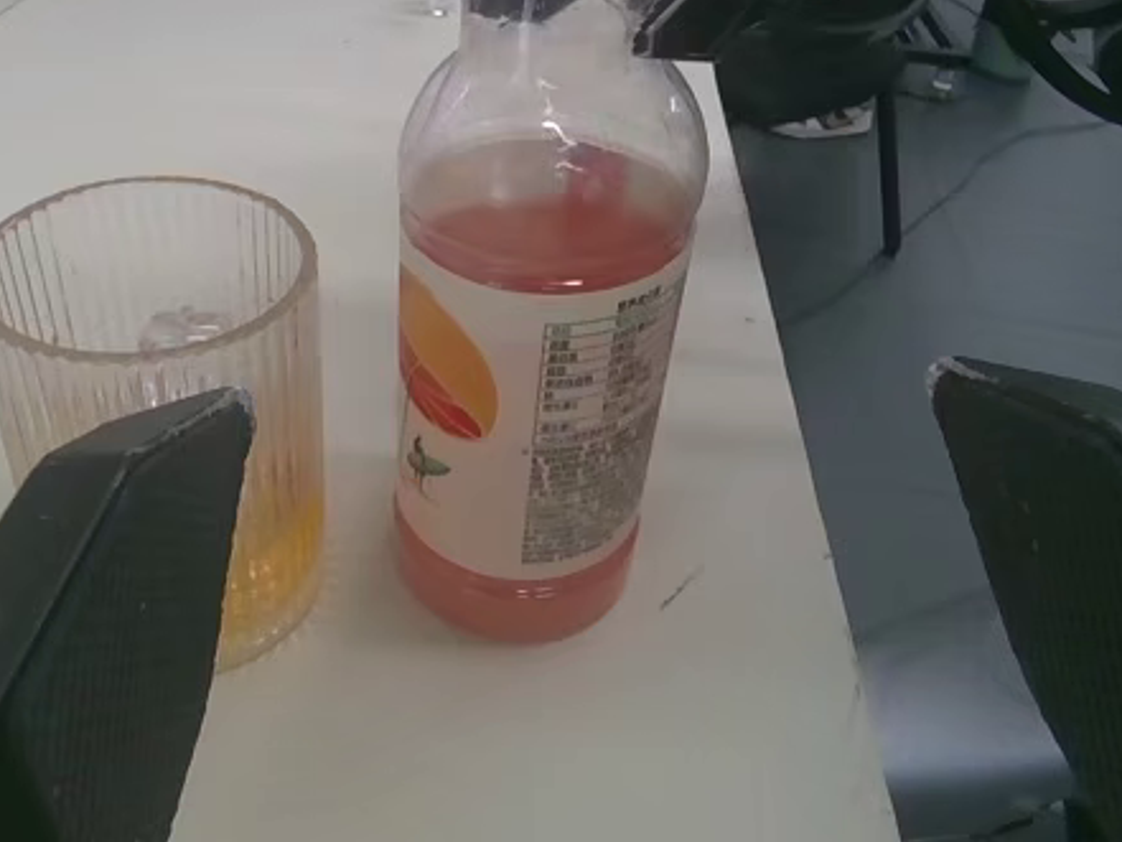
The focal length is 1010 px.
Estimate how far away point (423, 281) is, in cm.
19.7
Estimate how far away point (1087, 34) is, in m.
0.340
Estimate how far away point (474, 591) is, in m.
0.236
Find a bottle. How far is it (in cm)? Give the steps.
Location: (555, 156)
Opposite edges: (399, 164), (705, 177)
Size in pixels = √((705 - 399)² + (177 - 164)²) = 306 px
Actual size ≈ 5.9 cm
Distance = focal length · actual size / size in pixels = 1010 · 5.9 / 306 = 19.5 cm
